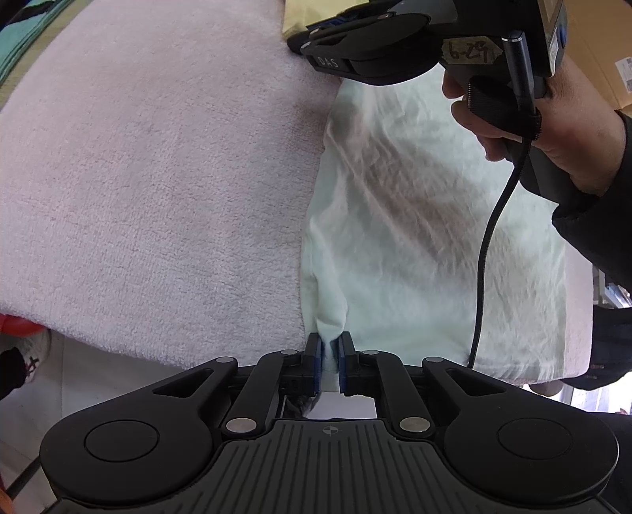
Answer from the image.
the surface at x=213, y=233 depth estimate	0.15 m
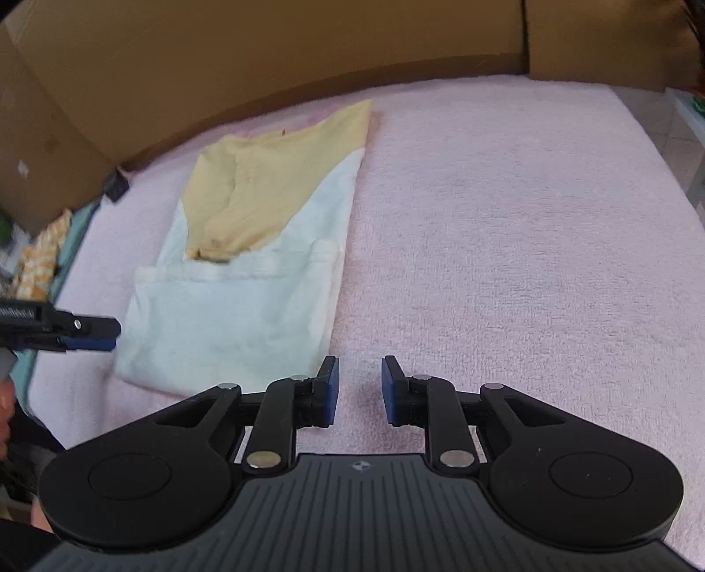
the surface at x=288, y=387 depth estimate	0.09 m
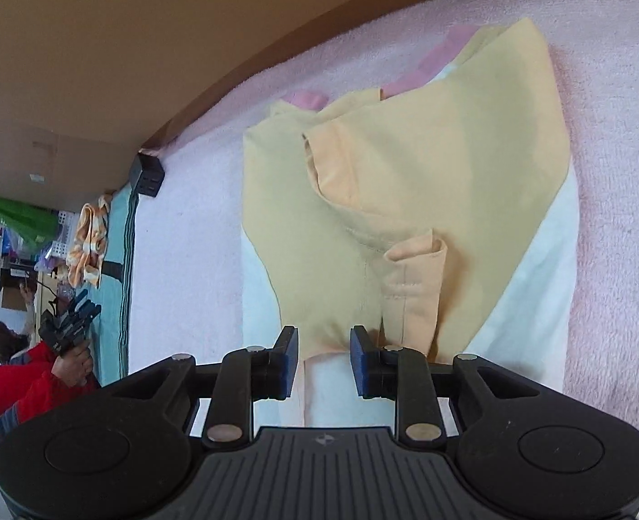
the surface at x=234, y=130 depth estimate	0.29 m
